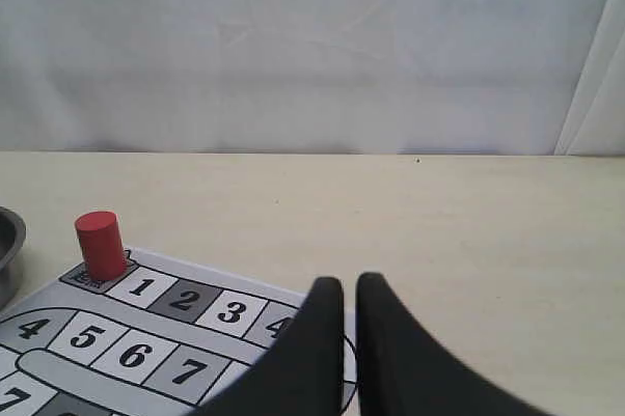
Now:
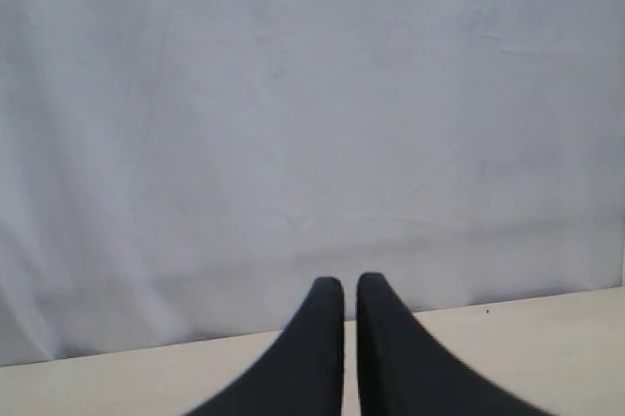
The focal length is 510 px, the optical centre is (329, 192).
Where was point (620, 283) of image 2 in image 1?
[552, 152]
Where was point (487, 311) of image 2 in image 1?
[417, 161]
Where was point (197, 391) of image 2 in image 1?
[95, 196]
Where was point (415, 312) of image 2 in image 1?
[345, 154]
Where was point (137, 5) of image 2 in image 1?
out of view
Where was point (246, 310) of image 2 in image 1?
[161, 126]
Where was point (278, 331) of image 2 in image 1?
[195, 154]
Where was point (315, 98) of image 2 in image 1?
out of view
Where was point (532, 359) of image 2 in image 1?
[454, 206]
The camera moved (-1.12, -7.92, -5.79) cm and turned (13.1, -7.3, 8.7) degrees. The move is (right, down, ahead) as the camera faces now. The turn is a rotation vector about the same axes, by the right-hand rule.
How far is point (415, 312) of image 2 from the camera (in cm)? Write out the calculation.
Same point in image 1: (345, 154)
Lens distortion: small
Without the rotation = (345, 154) rotated by (-13.1, 7.3, -8.7) degrees = (414, 264)
Shift in y = 264 - 312 = -48 px
Pixels from centre = 264 - 192 = 72 px
Depth = (focal length × move down - pixels from centre × move ahead) / shift = (510 × (-7.92) - 72 × (-5.79)) / (-48) = (-4039.2 - (-416.88)) / (-48) = -3622.32 / (-48) = 75.5 cm
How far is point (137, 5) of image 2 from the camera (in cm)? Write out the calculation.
Same point in image 1: out of view, so can't triangulate
Estimated depth ≈ 66.9 cm
